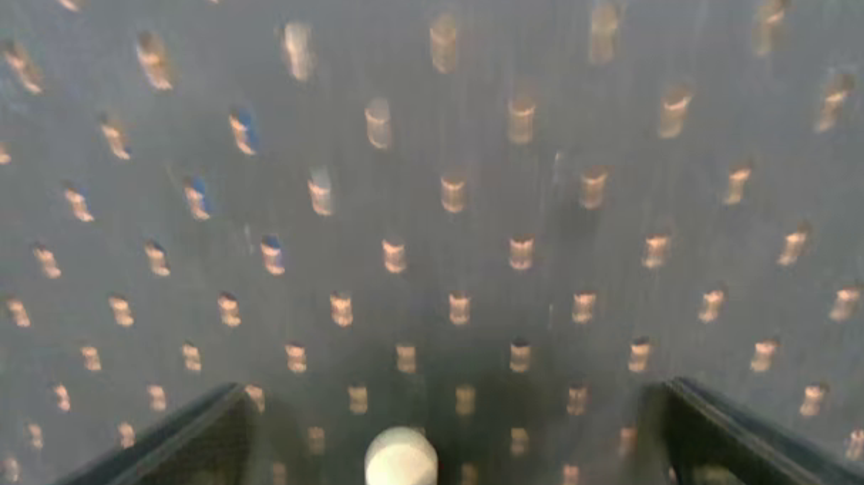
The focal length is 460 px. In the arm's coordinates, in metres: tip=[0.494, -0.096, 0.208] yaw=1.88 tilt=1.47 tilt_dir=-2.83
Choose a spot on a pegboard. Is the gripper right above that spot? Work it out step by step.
Pegboard: at (441, 208)
Going straight down, the gripper lands at: (449, 463)
Gap right in the image ≈ -0.001 m
Gap up in the image ≈ 0.019 m
Image right, in the arm's axes = (cos(yaw), sin(yaw)) = (cos(1.88), sin(1.88)) = (-0.304, 0.953)
Image up, in the arm's axes = (-sin(yaw), cos(yaw)) = (-0.953, -0.304)
Move = gap right × image right + gap up × image up = -0.001 × (-0.304, 0.953) + 0.019 × (-0.953, -0.304) = (-0.018, -0.007) m
Goal = tip + move = (0.494, -0.096) + (-0.018, -0.007) = (0.476, -0.103) m
Distance to move = √((-0.018)² + (-0.007)²) = 0.019 m
Lined up (within 0.02 m)? 0.019 < 0.02, so yes
